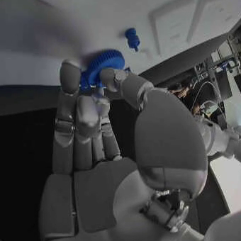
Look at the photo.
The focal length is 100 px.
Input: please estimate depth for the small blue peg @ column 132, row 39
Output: About 0.085 m.
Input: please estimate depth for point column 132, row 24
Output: About 0.078 m.
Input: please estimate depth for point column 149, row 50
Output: About 0.140 m.
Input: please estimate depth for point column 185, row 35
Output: About 0.107 m.
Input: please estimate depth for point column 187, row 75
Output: About 1.088 m.
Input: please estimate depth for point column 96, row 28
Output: About 0.070 m.
